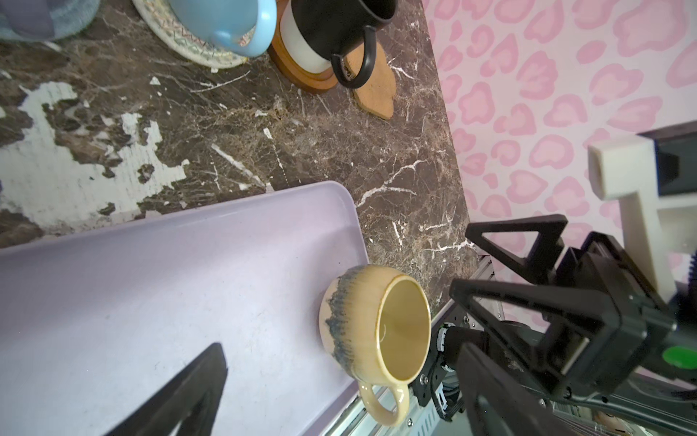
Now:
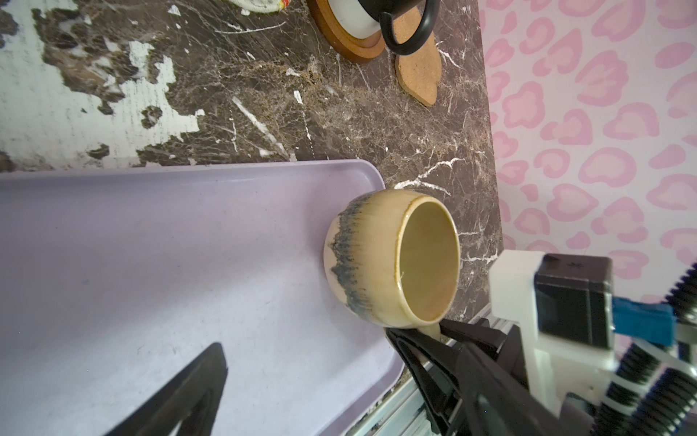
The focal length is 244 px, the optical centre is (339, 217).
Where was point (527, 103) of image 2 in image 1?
[479, 101]
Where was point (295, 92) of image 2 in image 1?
[265, 129]
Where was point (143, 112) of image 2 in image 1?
[138, 171]
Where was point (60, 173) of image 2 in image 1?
[80, 233]
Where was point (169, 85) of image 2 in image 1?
[157, 144]
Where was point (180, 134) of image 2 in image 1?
[171, 183]
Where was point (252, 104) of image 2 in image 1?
[228, 147]
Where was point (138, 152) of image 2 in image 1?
[138, 204]
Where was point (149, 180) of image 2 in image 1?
[151, 228]
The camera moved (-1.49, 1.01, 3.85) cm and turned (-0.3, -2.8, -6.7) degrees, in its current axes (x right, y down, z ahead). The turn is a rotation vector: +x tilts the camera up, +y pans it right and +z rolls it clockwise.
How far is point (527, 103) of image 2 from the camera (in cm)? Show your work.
Same point in image 1: (479, 101)
Lens distortion: small, but non-square pixels can throw off triangulation
Depth ≈ 52.7 cm
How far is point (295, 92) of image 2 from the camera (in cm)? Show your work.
Same point in image 1: (265, 129)
Lens distortion: small, but non-square pixels can throw off triangulation
Depth ≈ 21.6 cm
